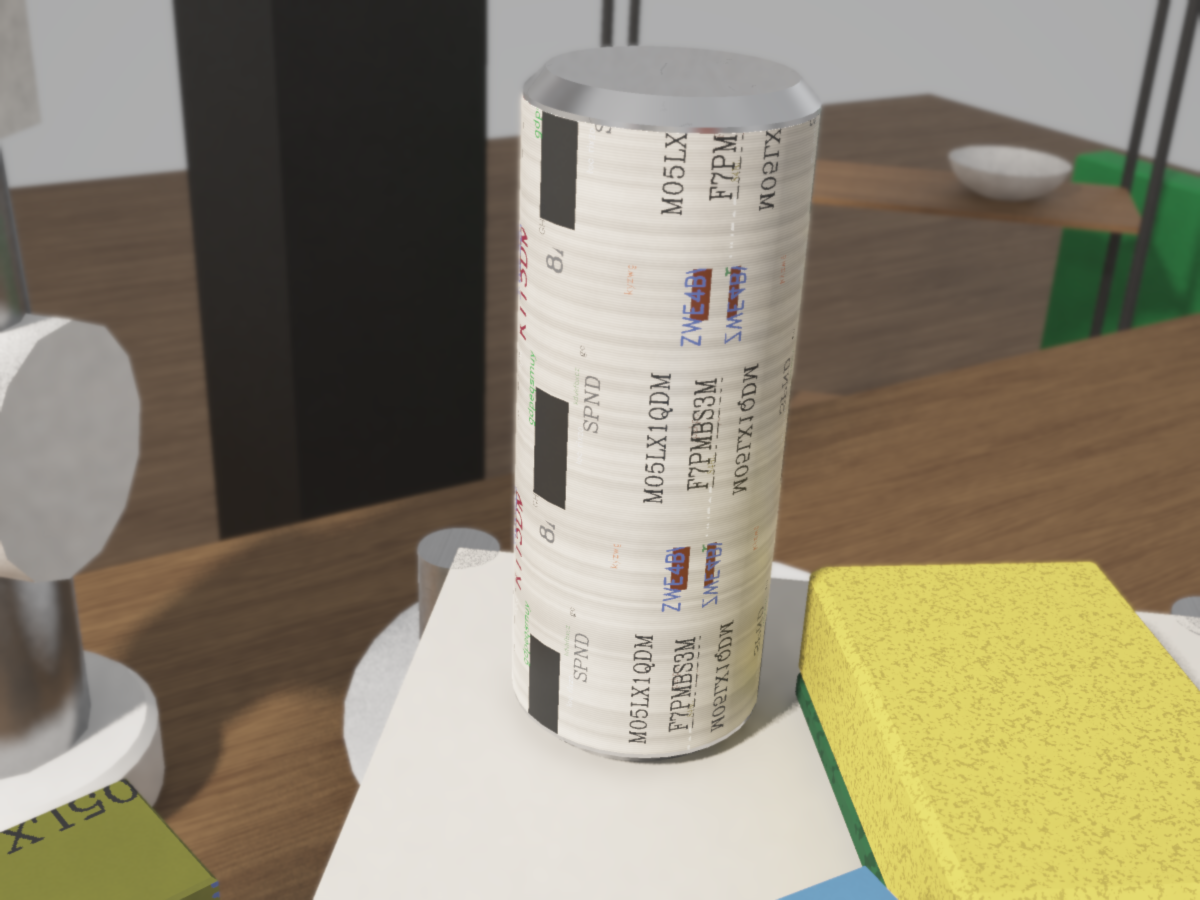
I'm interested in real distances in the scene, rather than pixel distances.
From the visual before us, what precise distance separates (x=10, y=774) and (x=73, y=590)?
7.0 centimetres

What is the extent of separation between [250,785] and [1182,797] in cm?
42.3

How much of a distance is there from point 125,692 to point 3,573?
11.3cm

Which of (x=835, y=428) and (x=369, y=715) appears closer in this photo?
(x=369, y=715)

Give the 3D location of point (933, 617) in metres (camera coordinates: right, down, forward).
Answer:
(0.066, 0.033, 0.281)

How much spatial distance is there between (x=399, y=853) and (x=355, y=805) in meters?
0.02

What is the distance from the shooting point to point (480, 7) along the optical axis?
185.8cm

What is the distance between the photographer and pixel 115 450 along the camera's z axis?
20.12 inches

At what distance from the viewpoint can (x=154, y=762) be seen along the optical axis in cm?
55.5

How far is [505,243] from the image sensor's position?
13.453 feet

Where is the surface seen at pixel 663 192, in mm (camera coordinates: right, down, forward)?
(10, -42, 233)

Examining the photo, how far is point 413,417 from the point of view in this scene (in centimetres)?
205.5

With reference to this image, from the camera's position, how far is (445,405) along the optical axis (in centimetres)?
207.6

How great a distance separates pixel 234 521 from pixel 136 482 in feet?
1.48

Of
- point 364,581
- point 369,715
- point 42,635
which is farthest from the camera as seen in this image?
point 364,581

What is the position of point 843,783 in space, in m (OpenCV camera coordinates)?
(0.047, 0.065, 0.276)

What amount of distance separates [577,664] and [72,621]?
1.035ft

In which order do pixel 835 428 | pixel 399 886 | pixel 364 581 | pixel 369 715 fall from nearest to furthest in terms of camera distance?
pixel 399 886
pixel 369 715
pixel 364 581
pixel 835 428

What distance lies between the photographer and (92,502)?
0.50m

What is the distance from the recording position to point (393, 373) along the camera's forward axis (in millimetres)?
2008

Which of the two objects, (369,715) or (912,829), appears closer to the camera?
(912,829)

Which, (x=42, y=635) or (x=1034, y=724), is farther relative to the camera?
(x=42, y=635)

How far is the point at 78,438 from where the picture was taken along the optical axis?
48.6 cm
